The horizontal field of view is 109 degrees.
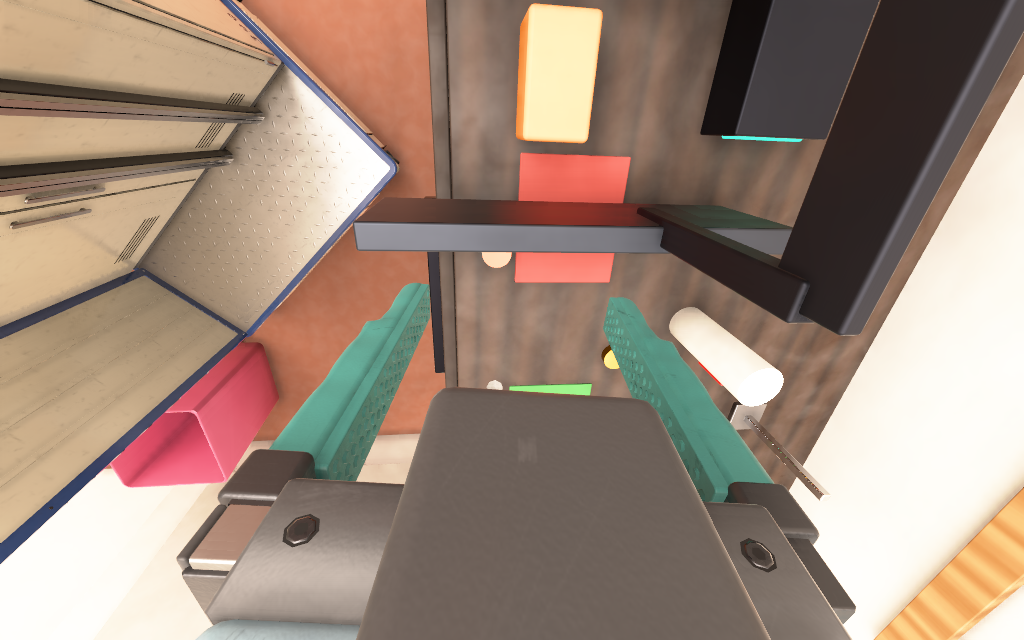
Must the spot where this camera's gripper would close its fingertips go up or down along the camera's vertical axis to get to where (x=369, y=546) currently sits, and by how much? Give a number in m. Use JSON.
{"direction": "down", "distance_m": 0.038}

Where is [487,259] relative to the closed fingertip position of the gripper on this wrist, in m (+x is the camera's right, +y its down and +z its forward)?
(-0.026, -0.052, 0.181)

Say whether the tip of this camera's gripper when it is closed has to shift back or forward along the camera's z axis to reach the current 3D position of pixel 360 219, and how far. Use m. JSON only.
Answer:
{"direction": "forward", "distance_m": 0.073}

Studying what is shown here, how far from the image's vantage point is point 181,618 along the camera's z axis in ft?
3.320

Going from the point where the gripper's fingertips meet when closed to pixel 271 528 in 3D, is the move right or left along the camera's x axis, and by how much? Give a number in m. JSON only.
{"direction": "left", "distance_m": 0.038}

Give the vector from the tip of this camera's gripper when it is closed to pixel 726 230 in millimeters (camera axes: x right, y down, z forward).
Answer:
(152, -59, 97)

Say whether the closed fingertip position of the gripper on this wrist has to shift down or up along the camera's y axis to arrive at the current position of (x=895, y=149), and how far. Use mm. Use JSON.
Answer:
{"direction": "up", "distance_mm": 50}

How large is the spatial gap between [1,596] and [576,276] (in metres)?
2.061

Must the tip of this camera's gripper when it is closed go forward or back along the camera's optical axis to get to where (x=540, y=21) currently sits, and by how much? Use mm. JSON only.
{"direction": "forward", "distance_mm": 70}

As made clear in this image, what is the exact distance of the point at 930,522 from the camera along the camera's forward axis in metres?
0.552

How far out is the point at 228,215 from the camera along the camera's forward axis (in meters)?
1.038

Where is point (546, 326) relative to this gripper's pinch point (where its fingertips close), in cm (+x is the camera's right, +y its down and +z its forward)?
(3.5, 1.3, 23.3)

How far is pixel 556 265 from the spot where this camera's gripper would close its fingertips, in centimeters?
20.8

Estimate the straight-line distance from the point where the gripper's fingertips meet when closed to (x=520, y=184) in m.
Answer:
0.197

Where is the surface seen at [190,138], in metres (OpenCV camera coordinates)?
(-0.695, -0.393, 0.793)

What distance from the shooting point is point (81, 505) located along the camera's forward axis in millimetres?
1434

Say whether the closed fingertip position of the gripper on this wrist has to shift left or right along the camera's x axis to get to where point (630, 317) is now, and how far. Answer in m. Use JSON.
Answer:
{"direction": "right", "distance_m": 0.044}

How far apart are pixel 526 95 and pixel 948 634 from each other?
89.7 centimetres

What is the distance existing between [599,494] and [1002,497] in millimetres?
797

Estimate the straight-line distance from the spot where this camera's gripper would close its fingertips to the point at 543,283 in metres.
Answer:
0.214
